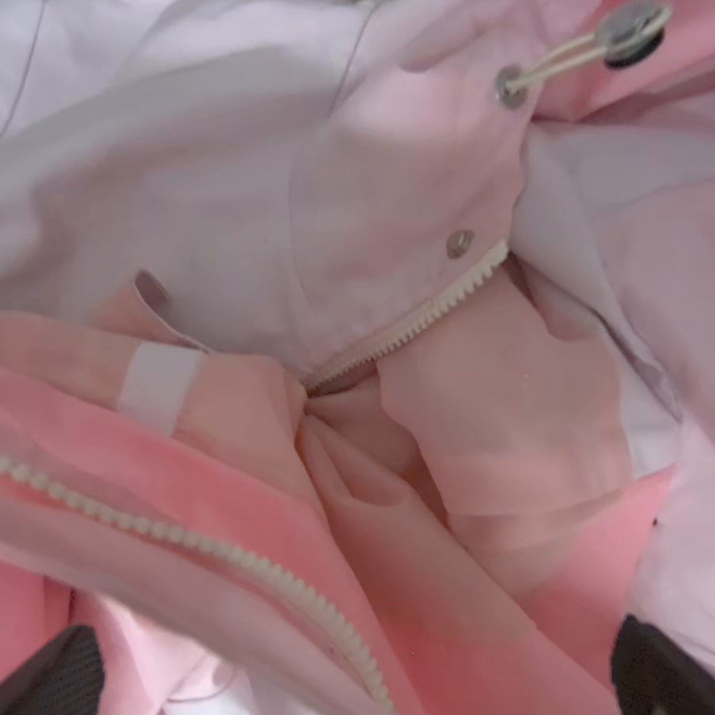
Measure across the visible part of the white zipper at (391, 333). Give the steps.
Physical size ≈ 8.6 cm
Opposite edges: (310, 391), (507, 253)
Apparent size = √((507 - 310)² + (391 - 253)²) = 241 px
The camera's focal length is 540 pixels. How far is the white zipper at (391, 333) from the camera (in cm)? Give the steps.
Depth = focal length · physical size / apparent size = 540 · 8.6 / 241 = 19.3 cm
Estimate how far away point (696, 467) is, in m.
0.170
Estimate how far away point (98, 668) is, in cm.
9.6
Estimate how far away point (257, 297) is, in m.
0.214
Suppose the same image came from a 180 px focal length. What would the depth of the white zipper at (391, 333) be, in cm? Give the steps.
Depth = focal length · physical size / apparent size = 180 · 8.6 / 241 = 6.4 cm
